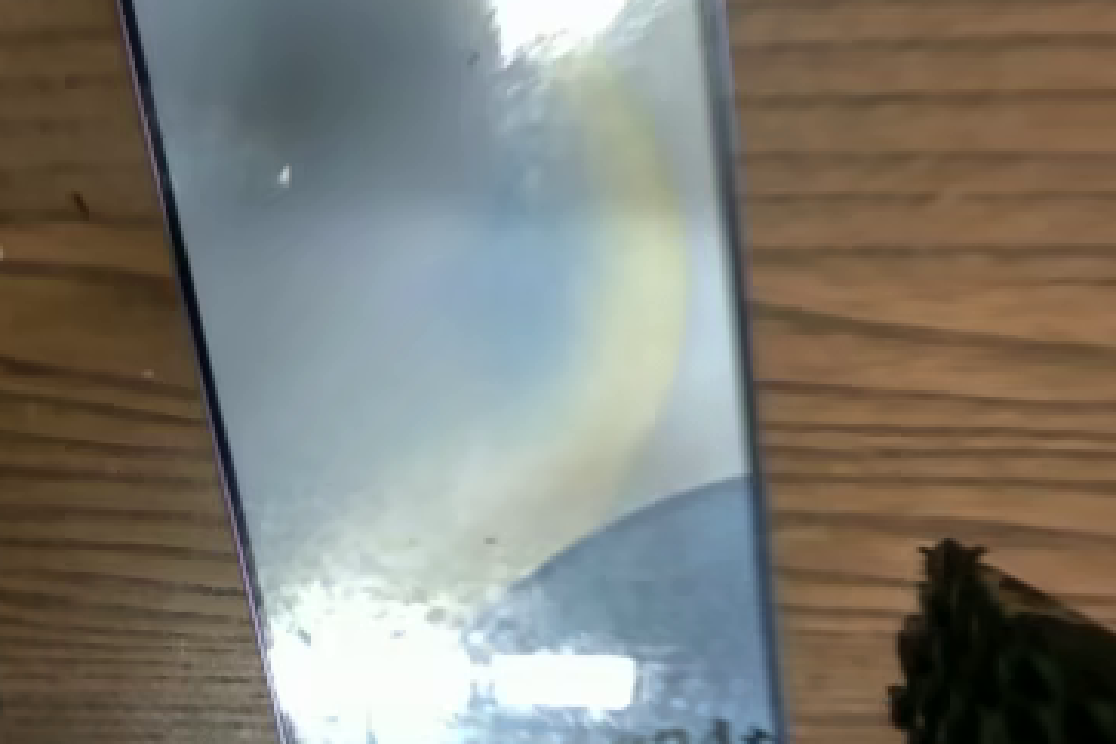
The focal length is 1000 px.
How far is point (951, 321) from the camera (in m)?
0.15
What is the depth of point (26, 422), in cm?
14.2
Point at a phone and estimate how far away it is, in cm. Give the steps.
Location: (459, 281)
Edge pixels: (191, 327), (743, 258)
Apparent span = √((743 − 191)² + (327 − 258)²) = 556 px
Real span ≈ 7.6 cm
Distance = focal length × real span / apparent span = 1000 × 7.6 / 556 = 13.7 cm
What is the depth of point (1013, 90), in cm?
14.5
